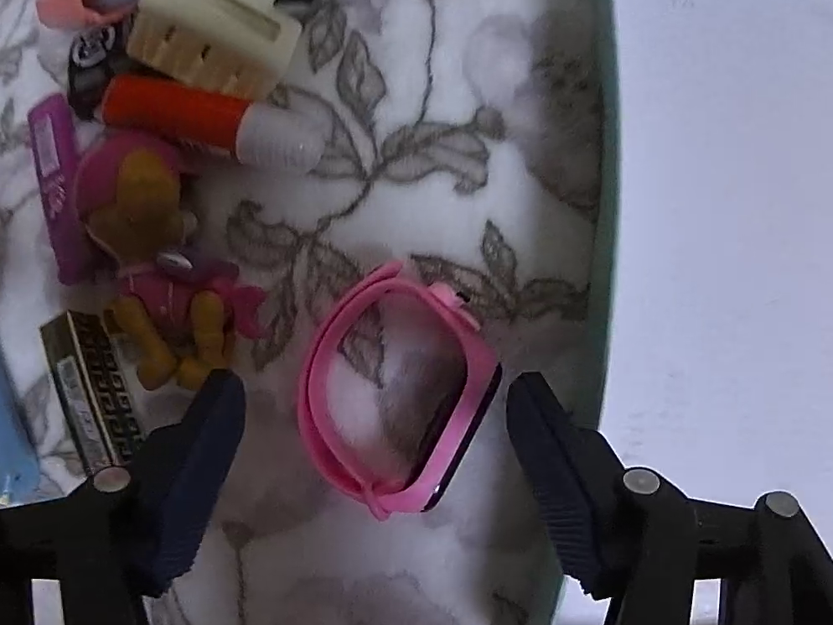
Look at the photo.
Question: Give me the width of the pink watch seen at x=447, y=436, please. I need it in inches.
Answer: ~1.9 in

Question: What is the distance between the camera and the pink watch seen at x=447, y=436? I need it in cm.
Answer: ~11.9 cm

